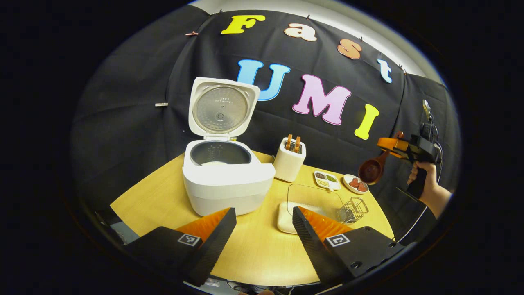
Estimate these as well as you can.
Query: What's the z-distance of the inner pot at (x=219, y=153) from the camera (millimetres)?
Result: 514 mm
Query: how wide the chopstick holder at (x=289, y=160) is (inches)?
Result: 4.9 in
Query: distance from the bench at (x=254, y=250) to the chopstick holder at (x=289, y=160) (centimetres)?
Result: 41.5 cm
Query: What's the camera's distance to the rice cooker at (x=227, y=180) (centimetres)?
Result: 25.3 cm
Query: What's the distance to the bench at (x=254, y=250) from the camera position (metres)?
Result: 0.249 m
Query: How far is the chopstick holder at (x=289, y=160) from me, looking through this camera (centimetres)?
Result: 55.1 cm
